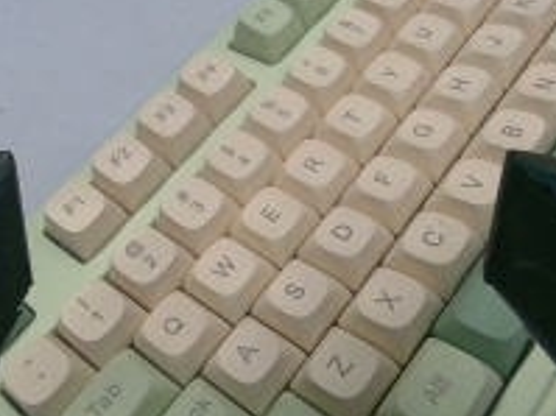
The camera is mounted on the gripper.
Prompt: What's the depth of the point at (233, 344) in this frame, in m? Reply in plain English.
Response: Roughly 0.138 m from the viewpoint.

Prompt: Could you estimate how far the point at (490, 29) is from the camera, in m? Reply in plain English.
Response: Depth: 0.182 m.

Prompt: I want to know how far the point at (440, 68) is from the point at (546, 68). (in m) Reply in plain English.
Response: Roughly 0.028 m.

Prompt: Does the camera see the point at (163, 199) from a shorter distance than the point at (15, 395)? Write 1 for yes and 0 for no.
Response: 0

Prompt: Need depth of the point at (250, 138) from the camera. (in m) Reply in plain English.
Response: The depth is 0.168 m.

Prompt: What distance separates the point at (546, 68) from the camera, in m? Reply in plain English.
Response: Its depth is about 0.170 m.

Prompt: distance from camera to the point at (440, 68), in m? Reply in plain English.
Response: Close to 0.182 m.

